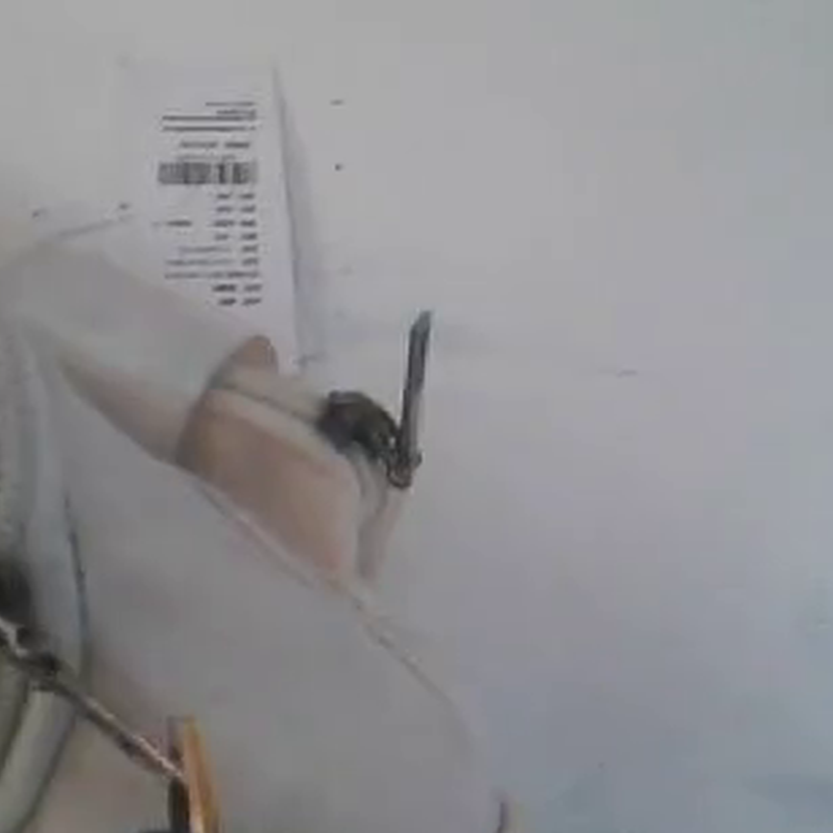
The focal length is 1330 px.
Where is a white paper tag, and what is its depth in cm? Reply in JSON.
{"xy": [206, 123], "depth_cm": 41.3}
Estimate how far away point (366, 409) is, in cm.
39.1
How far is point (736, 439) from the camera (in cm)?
40.0
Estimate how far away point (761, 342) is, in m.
0.409
